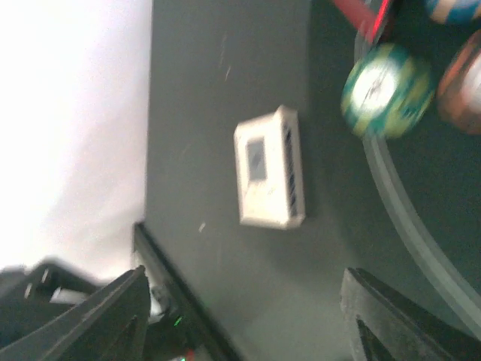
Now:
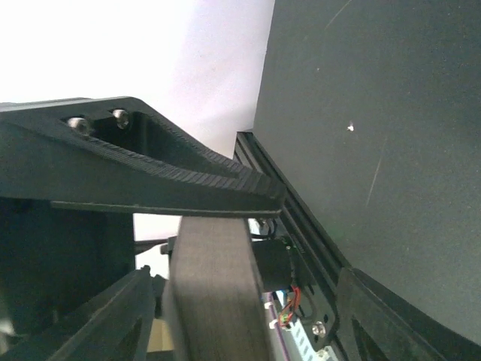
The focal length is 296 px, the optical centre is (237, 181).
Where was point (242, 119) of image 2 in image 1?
[136, 212]
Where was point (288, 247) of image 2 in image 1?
[179, 320]
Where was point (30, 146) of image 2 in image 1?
out of view
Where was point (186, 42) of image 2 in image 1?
[80, 157]
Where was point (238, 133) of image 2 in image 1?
[135, 224]
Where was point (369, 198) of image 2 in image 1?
[219, 272]
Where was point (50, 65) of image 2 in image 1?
out of view
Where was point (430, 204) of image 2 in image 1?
[244, 273]
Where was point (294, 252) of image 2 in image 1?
[183, 323]
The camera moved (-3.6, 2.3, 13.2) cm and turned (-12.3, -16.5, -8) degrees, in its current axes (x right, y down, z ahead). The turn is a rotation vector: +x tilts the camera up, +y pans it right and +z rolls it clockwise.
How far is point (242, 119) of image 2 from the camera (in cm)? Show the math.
Same point in image 1: (136, 212)
Lens distortion: small
Without the rotation = (136, 212) rotated by (12.3, 16.5, 8) degrees = (226, 140)
Shift in y = 140 − 119 = 21 px
Pixels from centre = 140 − 181 = -41 px
Depth = (focal length × move down − pixels from centre × move ahead) ÷ shift = (296 × 2.3 − (-41) × 13.2) ÷ 21 = (680.8 − (-541.2)) ÷ 21 = 1222 ÷ 21 = 58.2 cm
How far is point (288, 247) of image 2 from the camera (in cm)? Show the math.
Same point in image 1: (179, 320)
Lens distortion: small
Without the rotation = (179, 320) rotated by (12.3, 16.5, 8) degrees = (253, 244)
Shift in x = 253 − 288 = -35 px
Pixels from centre = 253 − 237 = 16 px
Depth = (focal length × move right − pixels from centre × move ahead) ÷ shift = (296 × (-3.6) − 16 × 13.2) ÷ (-35) = (-1065.6 − 211.2) ÷ (-35) = -1276.8 ÷ (-35) = 36.5 cm
